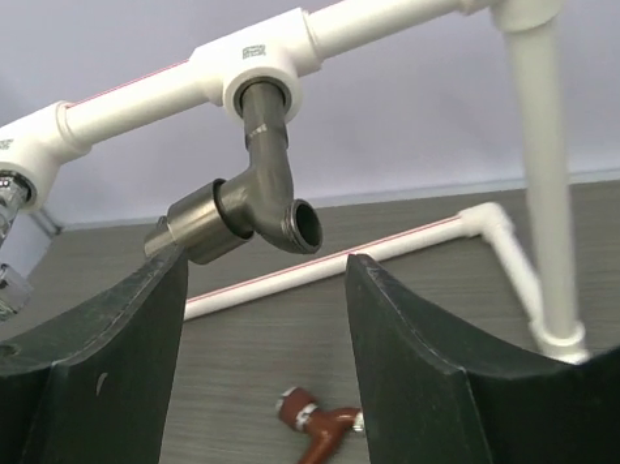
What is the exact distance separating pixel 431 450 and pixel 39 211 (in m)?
1.093

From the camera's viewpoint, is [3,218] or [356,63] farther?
[356,63]

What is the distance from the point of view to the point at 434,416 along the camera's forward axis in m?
0.069

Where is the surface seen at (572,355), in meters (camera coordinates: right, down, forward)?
(0.222, 0.104, 0.454)

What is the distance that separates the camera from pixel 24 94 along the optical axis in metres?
0.791

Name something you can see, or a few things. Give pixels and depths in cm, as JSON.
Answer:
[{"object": "dark faucet", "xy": [243, 200], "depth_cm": 19.5}]

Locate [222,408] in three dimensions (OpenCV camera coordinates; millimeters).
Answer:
(-98, 197, 575)

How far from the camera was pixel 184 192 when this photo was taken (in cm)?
87.9

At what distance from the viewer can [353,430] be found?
19.83 inches

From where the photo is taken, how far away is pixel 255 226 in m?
0.194

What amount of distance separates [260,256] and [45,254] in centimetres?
49.0

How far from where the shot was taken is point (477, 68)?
599 millimetres

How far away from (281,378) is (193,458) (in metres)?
0.123

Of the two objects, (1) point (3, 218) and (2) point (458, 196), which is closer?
(1) point (3, 218)

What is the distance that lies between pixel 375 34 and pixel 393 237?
0.415m

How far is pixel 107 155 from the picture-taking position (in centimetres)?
85.2

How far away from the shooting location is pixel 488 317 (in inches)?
21.44
